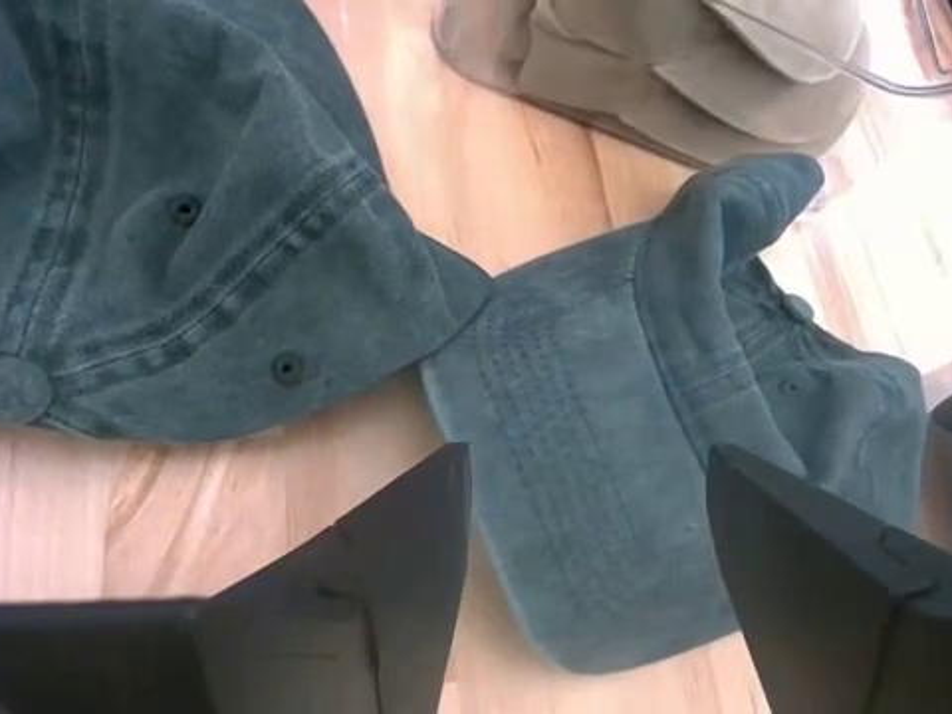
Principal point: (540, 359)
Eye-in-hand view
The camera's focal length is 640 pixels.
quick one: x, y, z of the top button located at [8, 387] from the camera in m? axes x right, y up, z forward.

(-0.138, -0.007, 0.165)

